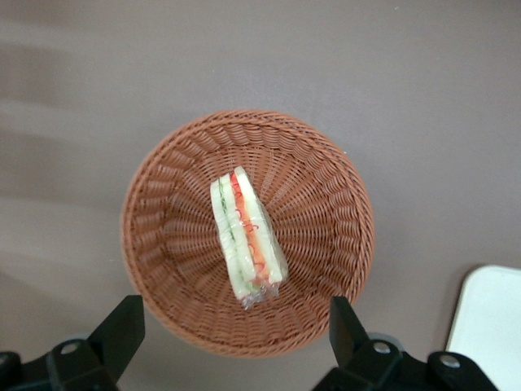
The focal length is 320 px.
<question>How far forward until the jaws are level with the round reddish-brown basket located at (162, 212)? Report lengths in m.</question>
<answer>Approx. 0.241 m.</answer>
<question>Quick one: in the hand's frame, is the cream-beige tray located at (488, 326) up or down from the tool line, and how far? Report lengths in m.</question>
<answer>Down: 0.158 m.</answer>
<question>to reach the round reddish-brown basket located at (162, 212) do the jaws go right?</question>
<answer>No.</answer>
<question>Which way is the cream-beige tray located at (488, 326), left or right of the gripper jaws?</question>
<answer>Right.</answer>
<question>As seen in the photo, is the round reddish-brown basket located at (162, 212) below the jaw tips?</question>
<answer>No.</answer>
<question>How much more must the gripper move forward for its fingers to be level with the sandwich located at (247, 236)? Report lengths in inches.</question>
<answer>Approx. 6.0 in.</answer>
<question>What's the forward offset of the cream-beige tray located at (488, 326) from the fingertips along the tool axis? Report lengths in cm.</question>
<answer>Approx. 23.3 cm.</answer>
